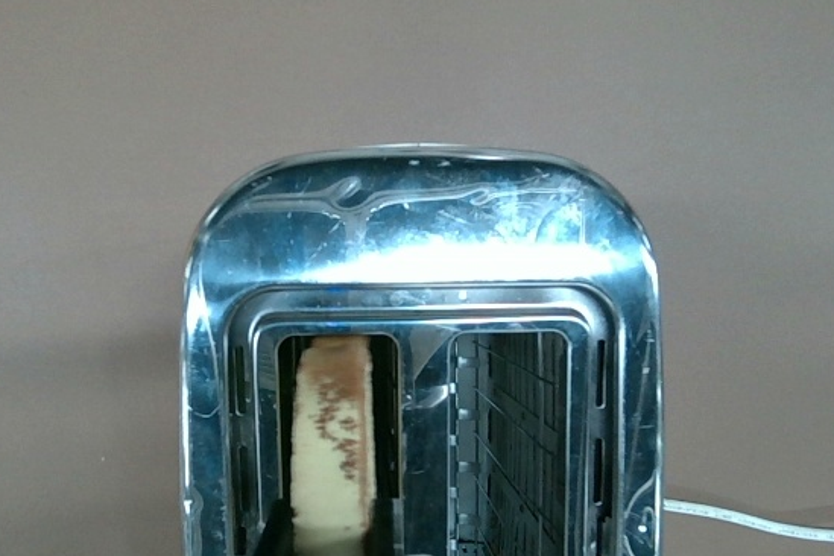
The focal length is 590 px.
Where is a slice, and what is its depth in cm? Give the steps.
Pixel: (330, 439)
Edge pixels: (292, 508), (371, 508)
Size in pixels = 371 − 292 = 79 px
True size ≈ 2.0 cm
Depth = focal length × true size ÷ size in pixels = 590 × 2.0 ÷ 79 = 14.9 cm
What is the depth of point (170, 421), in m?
0.359
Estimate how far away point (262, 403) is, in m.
0.179
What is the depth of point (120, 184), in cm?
34.6
